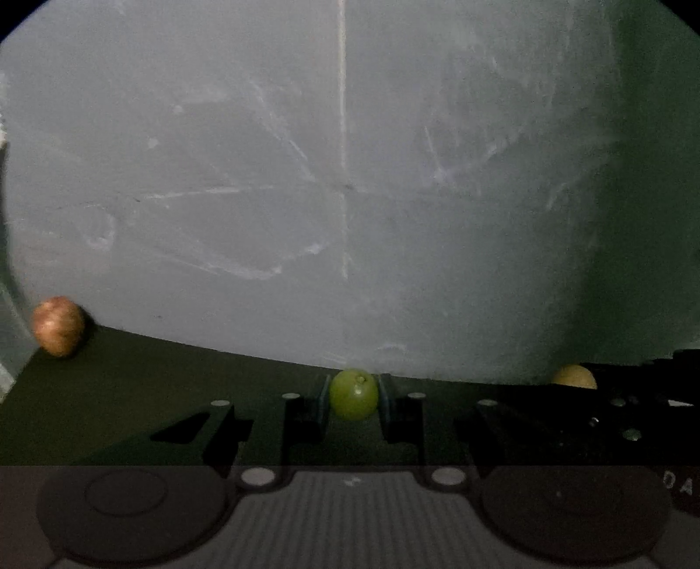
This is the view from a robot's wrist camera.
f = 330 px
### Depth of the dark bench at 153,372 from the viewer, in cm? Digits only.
22.8

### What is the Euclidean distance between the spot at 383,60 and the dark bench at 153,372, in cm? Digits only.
26.9

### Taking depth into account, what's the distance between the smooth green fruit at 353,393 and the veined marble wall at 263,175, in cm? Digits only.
11.2

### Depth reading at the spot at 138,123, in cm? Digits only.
13.1

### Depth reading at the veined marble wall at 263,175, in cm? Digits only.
14.7

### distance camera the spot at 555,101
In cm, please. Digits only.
10.1

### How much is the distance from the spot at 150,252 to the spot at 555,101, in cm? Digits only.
25.0

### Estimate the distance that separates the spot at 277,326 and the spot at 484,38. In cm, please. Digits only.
20.3

